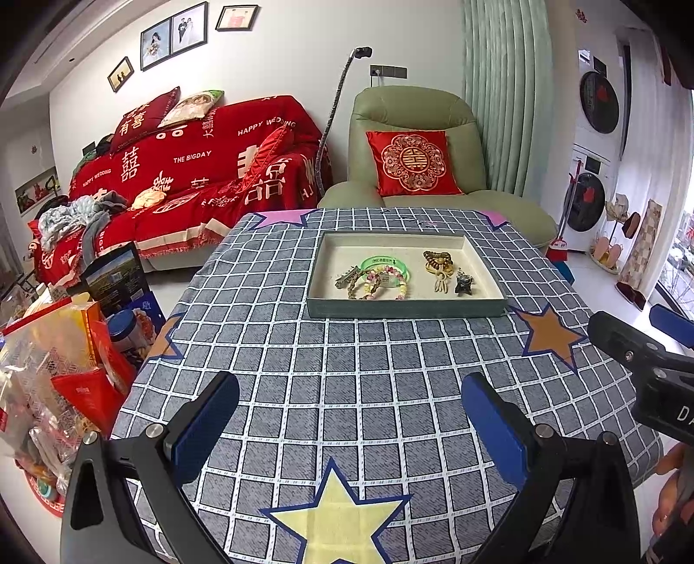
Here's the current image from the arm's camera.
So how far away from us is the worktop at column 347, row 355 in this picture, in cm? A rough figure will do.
The worktop at column 347, row 355 sits about 32 cm away.
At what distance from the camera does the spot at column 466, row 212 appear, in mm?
Approximately 701 mm.
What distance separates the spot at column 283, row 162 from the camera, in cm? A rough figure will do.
About 97 cm.
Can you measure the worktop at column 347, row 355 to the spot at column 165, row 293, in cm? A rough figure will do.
Just about 139 cm.
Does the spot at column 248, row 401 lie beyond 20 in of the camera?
no
